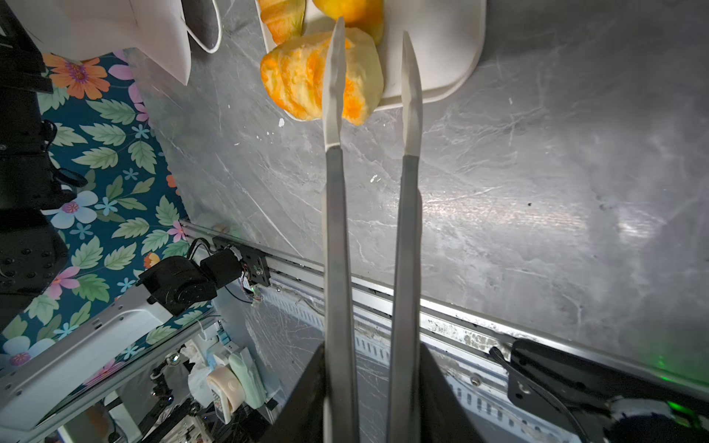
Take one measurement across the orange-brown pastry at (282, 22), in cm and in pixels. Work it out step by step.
True size ≈ 3.6 cm
Edge pixels: (263, 22), (302, 22)
Size in pixels = 302 − 263 = 39 px
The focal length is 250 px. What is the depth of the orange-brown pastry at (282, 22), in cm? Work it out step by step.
Depth = focal length × true size / size in pixels = 250 × 3.6 / 39 = 23.1 cm
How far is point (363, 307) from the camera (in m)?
0.350
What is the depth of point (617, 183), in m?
0.154
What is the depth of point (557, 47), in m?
0.149
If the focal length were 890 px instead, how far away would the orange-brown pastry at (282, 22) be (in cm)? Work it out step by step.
Depth = focal length × true size / size in pixels = 890 × 3.6 / 39 = 82.2 cm
